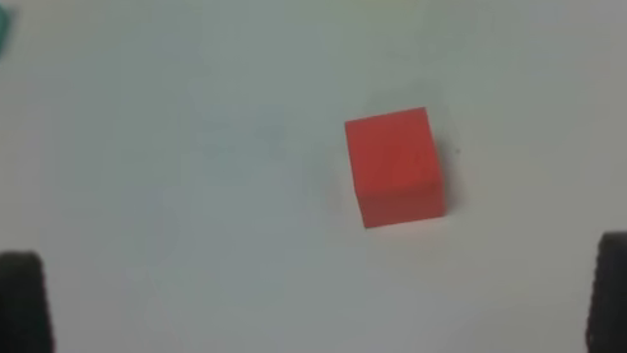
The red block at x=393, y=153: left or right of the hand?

I'd say right.

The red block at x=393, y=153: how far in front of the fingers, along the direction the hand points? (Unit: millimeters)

Approximately 227 millimeters.

